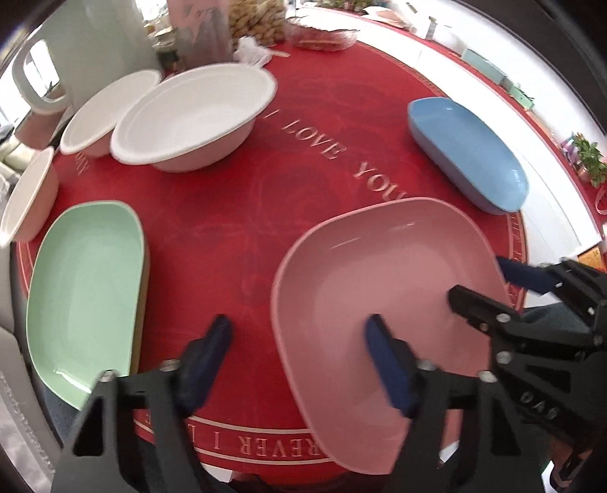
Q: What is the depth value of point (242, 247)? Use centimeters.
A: It's about 14.0 cm away.
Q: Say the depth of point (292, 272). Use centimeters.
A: Its depth is about 12.6 cm.
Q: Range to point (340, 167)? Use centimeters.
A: 16.5 cm, roughly.
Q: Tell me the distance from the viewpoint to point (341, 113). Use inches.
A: 7.4 in.
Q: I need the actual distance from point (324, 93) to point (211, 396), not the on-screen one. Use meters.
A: Around 0.282 m, point to point.
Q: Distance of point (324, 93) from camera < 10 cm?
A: no
